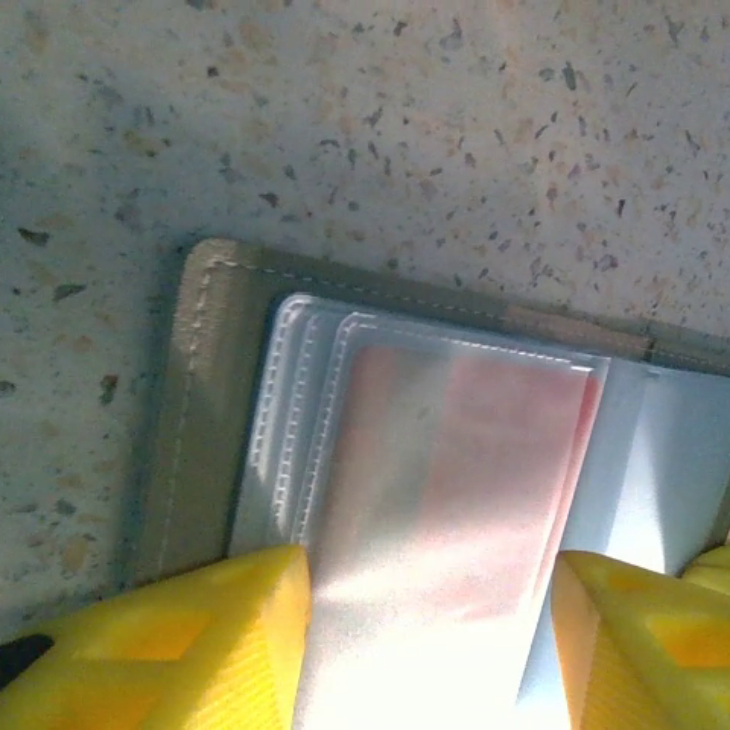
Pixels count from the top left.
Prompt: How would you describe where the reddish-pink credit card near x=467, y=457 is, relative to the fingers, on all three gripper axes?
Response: Right: 0.7 centimetres; up: 0.9 centimetres; forward: 2.1 centimetres

